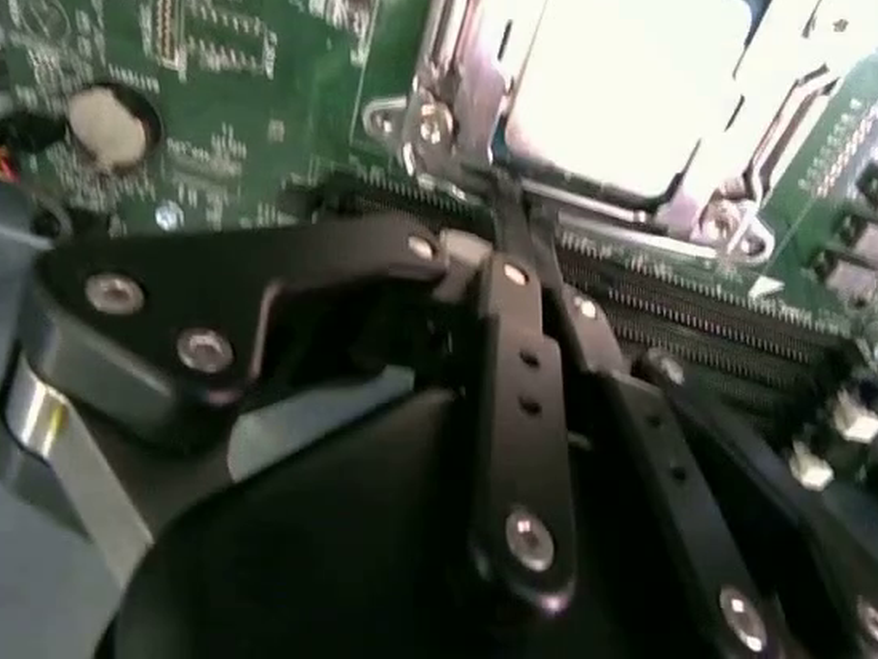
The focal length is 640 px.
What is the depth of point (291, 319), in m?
0.092
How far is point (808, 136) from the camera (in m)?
0.137
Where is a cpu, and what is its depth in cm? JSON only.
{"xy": [634, 69], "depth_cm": 12.8}
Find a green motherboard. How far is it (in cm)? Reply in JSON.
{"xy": [242, 35], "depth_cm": 14.5}
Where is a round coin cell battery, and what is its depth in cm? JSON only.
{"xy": [111, 127], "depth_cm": 15.6}
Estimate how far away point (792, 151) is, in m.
0.135
